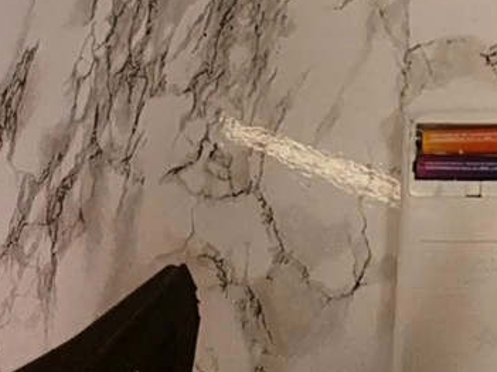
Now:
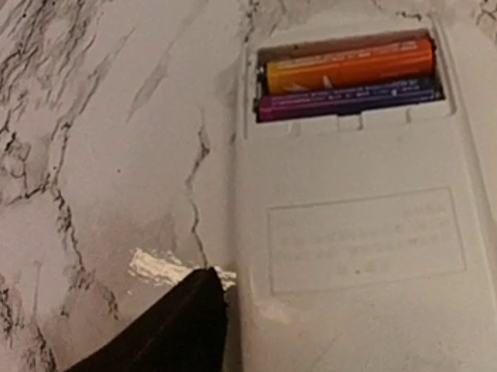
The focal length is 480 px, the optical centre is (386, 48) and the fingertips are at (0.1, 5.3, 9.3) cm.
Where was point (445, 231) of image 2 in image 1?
out of view
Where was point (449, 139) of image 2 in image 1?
out of view
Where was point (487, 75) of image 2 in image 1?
out of view
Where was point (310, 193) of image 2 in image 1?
[444, 233]
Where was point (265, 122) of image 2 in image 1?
[420, 179]
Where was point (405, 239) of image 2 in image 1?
[495, 268]
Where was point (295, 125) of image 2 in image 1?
[439, 185]
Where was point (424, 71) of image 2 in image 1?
out of view
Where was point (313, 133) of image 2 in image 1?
[450, 195]
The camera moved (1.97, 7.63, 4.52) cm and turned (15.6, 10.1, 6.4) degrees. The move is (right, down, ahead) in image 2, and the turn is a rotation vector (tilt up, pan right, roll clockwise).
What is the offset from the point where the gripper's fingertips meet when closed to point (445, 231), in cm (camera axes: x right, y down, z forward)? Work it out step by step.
Match in image 1: out of view, so can't triangulate
Depth by eye: about 9.2 cm
Right of the camera: about 1.2 cm
Down from the camera: about 3.7 cm
From the fingertips = (right, down, depth) - fingertips = (1.2, 3.7, 9.2) - (0.1, 5.3, 9.3) = (1.1, -1.6, -0.1) cm
Is that point where the fingertips would close? maybe
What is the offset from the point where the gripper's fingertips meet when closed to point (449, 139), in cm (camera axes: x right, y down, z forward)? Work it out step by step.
Match in image 1: out of view, so can't triangulate
Depth by eye: about 10.5 cm
Right of the camera = (x - centre x) * depth / focal length = (449 - 386) * 10.5 / 480 = 1.4 cm
Down from the camera = (y - centre y) * depth / focal length = (139 - 48) * 10.5 / 480 = 2.0 cm
From the fingertips = (right, down, depth) - fingertips = (1.4, 2.0, 10.5) - (0.1, 5.3, 9.3) = (1.3, -3.3, 1.2) cm
Is that point where the fingertips would close? no
